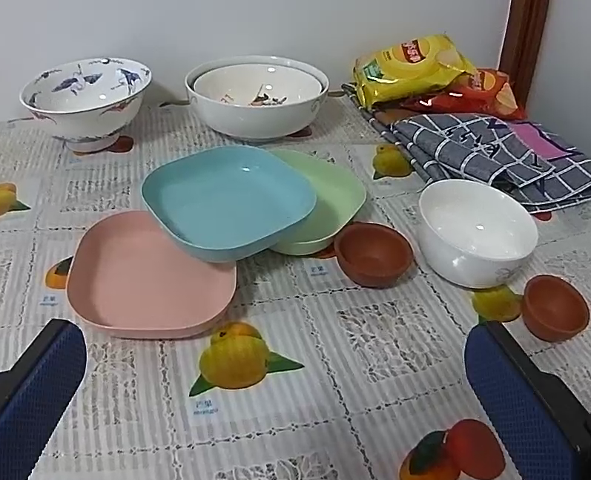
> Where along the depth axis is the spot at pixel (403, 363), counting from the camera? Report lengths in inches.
13.7 in.
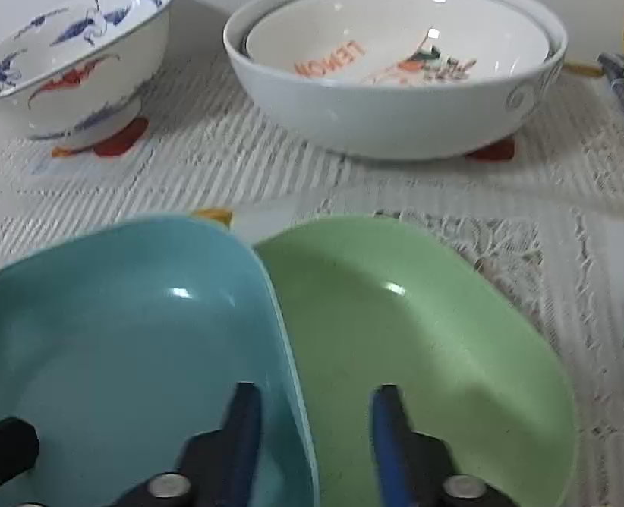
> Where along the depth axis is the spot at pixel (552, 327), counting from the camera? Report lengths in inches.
6.9 in.
